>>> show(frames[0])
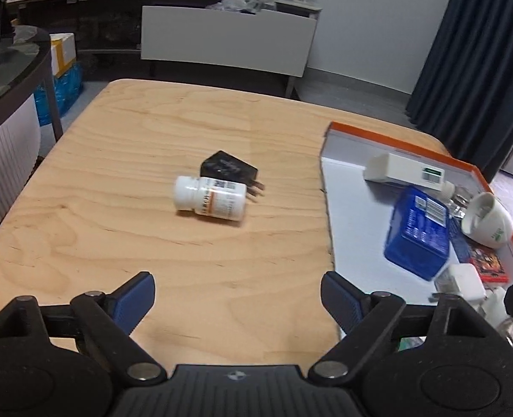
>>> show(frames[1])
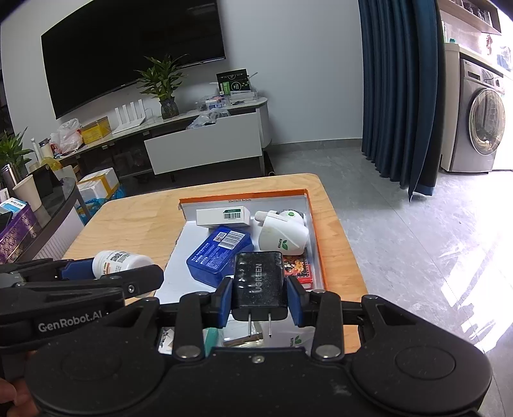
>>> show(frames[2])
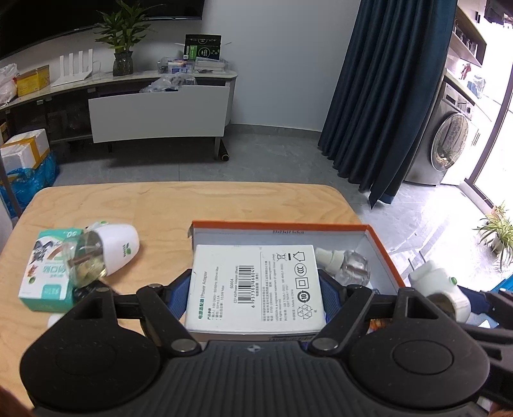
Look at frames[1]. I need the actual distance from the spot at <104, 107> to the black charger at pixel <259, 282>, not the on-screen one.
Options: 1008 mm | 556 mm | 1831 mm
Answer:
1831 mm
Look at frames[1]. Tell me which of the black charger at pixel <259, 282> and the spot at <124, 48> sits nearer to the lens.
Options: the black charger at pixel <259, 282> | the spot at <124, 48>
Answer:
the black charger at pixel <259, 282>
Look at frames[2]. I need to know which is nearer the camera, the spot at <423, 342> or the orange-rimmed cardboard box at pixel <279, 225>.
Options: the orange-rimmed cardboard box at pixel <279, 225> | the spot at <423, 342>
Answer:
the spot at <423, 342>
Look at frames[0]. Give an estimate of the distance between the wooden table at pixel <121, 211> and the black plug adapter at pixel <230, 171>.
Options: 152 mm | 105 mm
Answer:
105 mm
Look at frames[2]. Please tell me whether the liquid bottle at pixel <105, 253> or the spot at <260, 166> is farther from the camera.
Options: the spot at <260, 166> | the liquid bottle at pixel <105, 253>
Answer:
the spot at <260, 166>
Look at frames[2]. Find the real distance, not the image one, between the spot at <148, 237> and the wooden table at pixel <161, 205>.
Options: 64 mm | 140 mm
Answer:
64 mm
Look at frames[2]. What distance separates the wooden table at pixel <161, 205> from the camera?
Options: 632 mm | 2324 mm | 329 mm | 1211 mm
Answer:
329 mm
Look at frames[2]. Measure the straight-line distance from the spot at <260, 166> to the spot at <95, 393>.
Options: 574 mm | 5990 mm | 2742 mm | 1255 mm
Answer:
1255 mm
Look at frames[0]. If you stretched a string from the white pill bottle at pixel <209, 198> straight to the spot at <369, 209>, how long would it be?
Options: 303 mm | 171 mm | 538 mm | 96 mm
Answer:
171 mm
